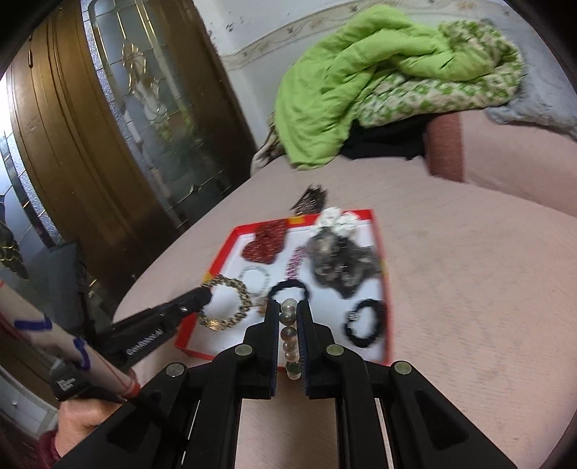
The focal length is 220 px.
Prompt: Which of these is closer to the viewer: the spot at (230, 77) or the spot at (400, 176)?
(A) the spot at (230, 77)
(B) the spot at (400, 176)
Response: (B) the spot at (400, 176)

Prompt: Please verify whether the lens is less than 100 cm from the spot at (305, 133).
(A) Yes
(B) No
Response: (A) Yes

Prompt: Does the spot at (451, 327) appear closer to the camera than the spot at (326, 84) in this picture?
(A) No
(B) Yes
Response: (B) Yes

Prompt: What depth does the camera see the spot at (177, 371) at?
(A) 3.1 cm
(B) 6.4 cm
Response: (B) 6.4 cm

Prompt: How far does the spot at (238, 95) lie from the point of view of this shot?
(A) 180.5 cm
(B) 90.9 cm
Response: (B) 90.9 cm

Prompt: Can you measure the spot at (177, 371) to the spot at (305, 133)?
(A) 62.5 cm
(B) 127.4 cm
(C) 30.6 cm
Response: (A) 62.5 cm

